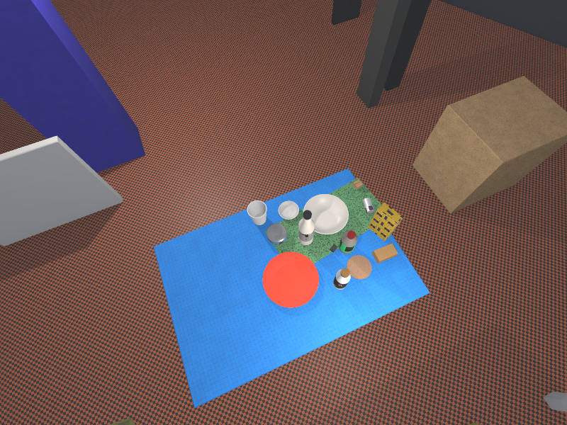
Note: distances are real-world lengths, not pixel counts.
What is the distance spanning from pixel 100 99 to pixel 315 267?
1.760 metres

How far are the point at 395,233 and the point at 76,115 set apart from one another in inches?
88.43

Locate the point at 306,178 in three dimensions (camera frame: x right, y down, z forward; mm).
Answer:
(175, -256, 2278)

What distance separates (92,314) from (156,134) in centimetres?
147.0

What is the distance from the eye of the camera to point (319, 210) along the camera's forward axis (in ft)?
4.237

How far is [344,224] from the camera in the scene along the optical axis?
121.1cm

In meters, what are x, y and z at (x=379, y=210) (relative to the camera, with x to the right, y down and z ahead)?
(0.351, -0.009, 1.093)

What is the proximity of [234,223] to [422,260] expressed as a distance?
133.6 centimetres

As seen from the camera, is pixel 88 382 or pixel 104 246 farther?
pixel 104 246

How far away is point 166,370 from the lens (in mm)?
1734

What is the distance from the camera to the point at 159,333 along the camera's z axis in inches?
71.88

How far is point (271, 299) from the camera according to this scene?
112.0 cm

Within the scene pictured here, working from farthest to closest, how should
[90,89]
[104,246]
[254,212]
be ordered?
[104,246], [90,89], [254,212]

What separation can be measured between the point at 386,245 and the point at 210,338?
753 mm

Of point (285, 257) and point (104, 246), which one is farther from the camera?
point (104, 246)

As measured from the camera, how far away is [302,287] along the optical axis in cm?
114.7

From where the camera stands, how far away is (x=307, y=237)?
3.778 ft

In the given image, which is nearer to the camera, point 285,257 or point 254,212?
point 285,257

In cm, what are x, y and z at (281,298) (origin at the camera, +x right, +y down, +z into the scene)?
(-0.7, 32.4, 112.5)

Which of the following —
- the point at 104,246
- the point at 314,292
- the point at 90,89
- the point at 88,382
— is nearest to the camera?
the point at 314,292

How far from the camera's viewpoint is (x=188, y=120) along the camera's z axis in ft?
8.506

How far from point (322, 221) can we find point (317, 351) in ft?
2.992

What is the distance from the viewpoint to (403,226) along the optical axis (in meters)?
2.073
